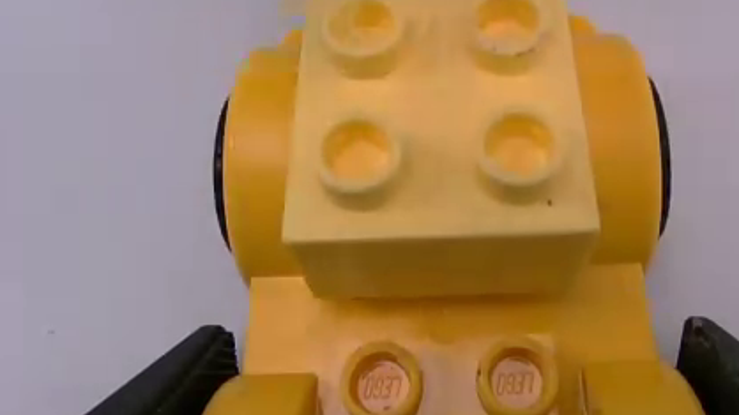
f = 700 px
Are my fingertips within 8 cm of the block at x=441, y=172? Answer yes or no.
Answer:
yes
